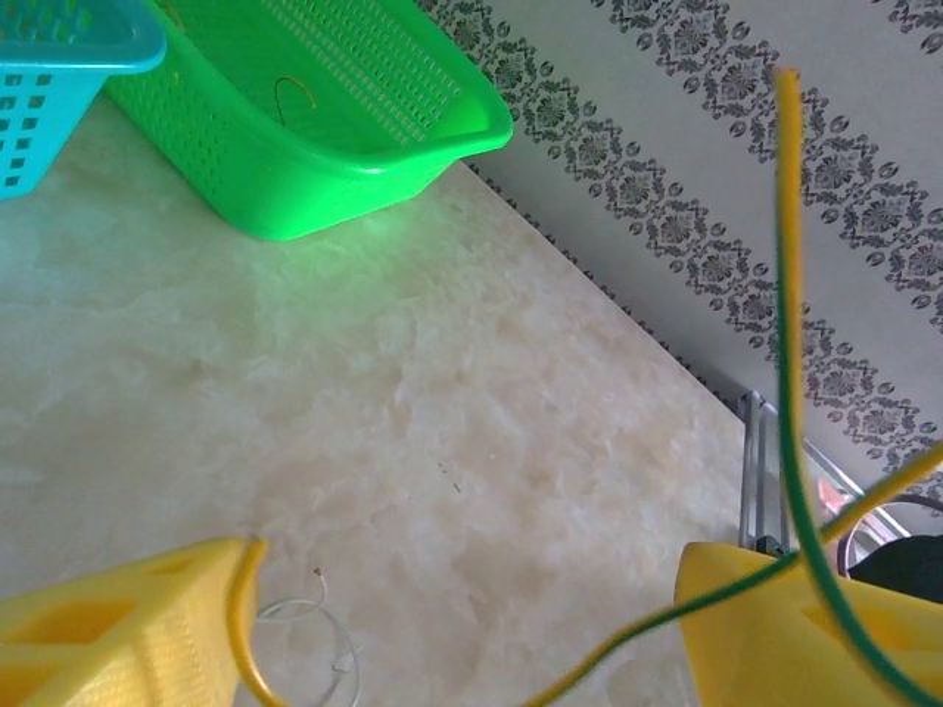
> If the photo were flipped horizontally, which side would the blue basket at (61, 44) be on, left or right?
Right
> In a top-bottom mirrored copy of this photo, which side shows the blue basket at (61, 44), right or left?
Left
